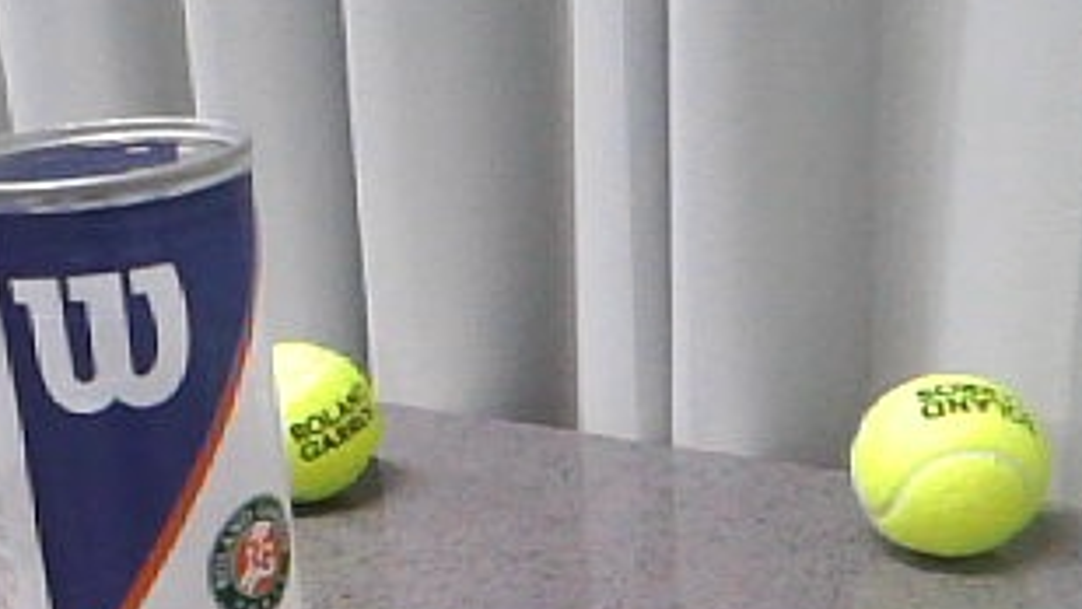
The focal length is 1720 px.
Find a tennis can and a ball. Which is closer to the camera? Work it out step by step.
Tennis can: pixel (99, 243), depth ≈ 34.4 cm
Ball: pixel (947, 456), depth ≈ 59.9 cm
Compare the depths: 34.4 < 59.9
Closer to the camera: tennis can
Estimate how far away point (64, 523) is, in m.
0.374
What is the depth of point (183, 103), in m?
0.854
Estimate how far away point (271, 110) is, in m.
0.806
